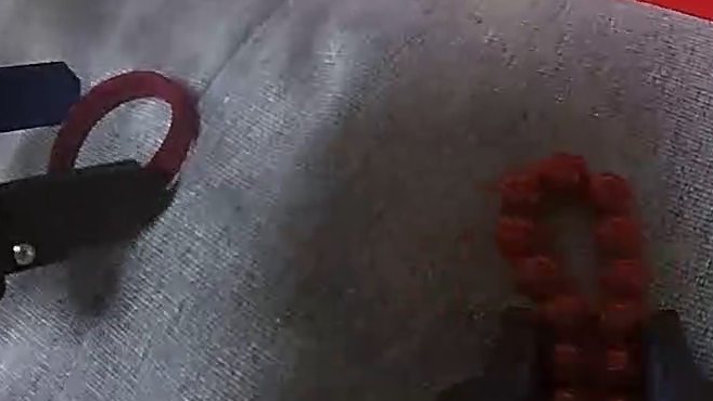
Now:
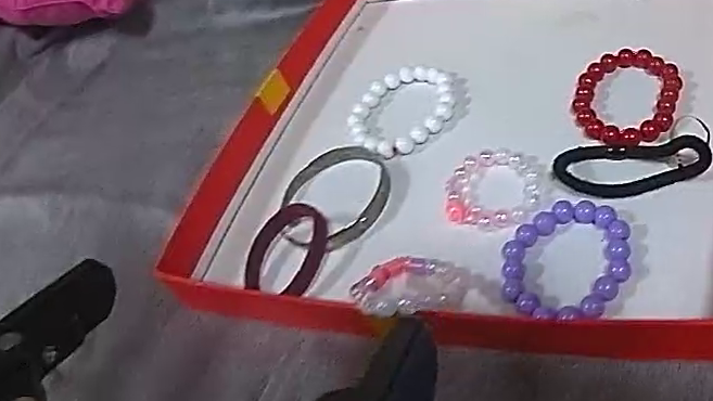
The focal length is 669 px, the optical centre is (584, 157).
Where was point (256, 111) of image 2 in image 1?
out of view
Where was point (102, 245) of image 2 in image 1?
out of view
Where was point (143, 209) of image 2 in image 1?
out of view
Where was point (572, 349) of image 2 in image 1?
out of view
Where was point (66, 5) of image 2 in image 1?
out of view
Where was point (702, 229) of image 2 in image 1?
out of view
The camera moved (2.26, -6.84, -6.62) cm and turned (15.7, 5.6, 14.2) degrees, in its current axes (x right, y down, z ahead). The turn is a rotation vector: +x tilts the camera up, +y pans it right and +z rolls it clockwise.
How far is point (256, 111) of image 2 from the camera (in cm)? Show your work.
In image 1: out of view, so can't triangulate
Depth ≈ 35.0 cm
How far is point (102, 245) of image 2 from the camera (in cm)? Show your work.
In image 1: out of view, so can't triangulate
Depth ≈ 31.1 cm
